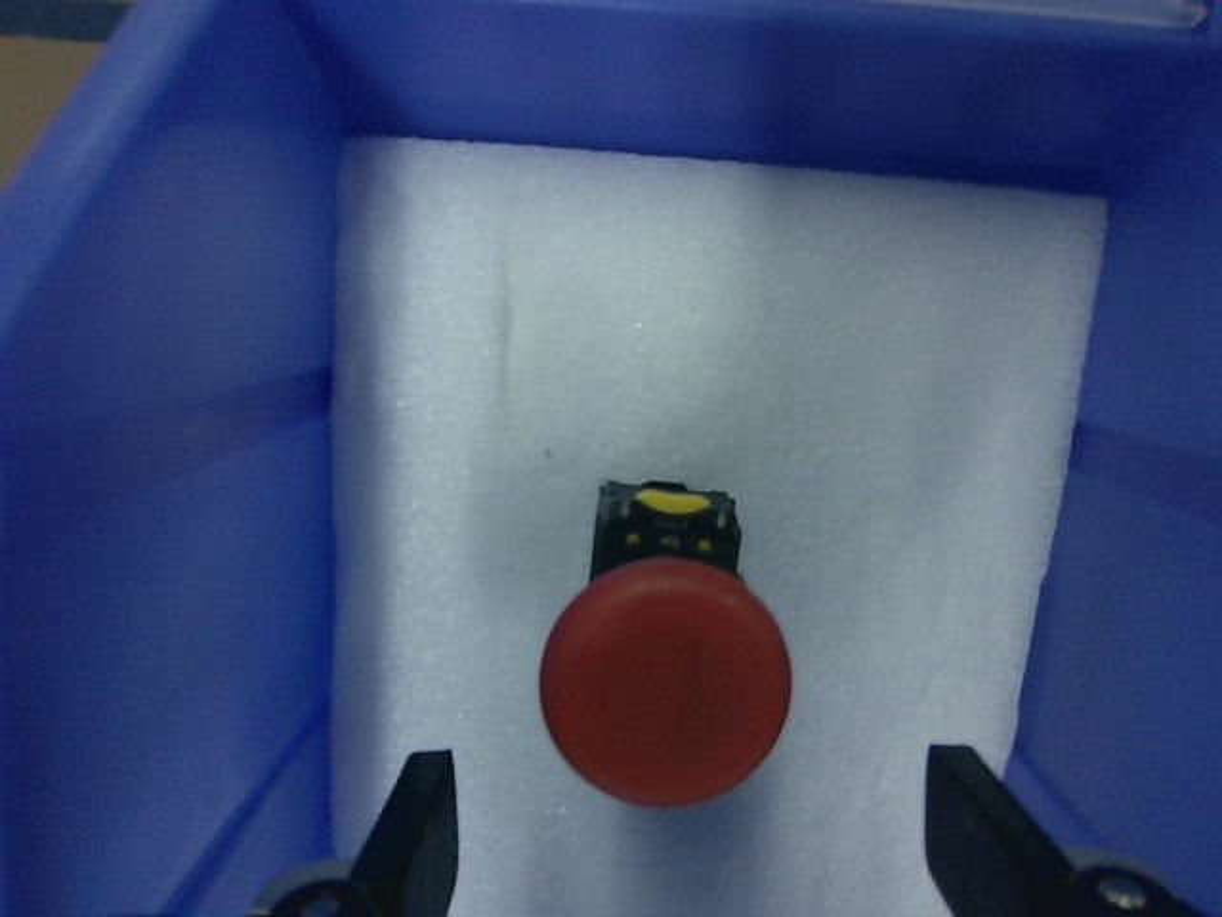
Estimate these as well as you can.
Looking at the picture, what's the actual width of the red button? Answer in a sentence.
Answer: My estimate is 1.5 inches.
